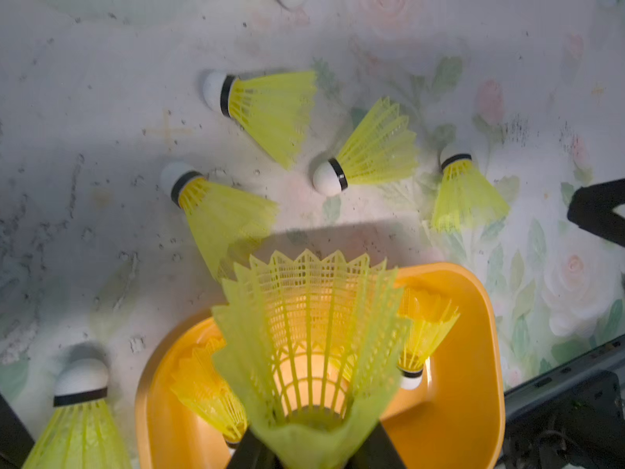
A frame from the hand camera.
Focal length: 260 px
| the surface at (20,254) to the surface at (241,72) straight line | 19.4 cm |
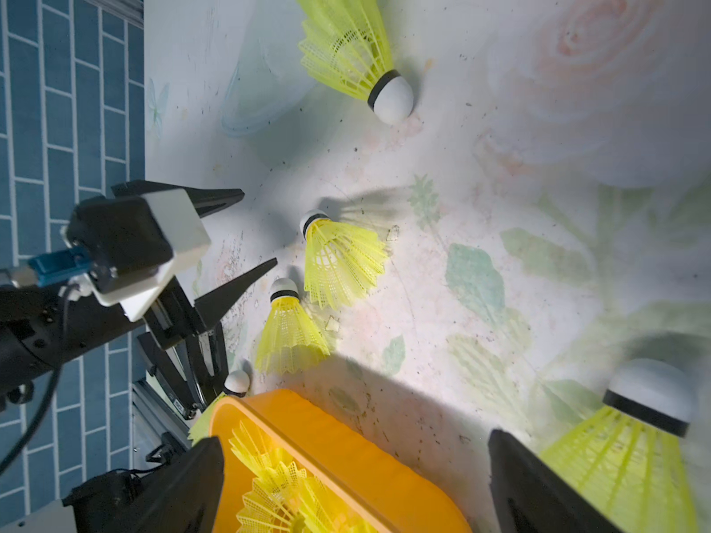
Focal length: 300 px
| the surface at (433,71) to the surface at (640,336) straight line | 18.1 cm |
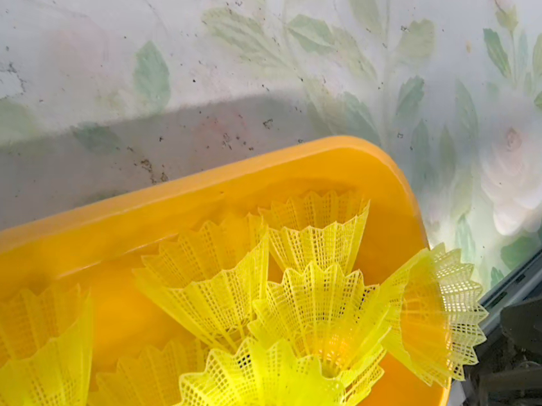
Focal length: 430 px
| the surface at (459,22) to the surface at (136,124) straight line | 29.3 cm |
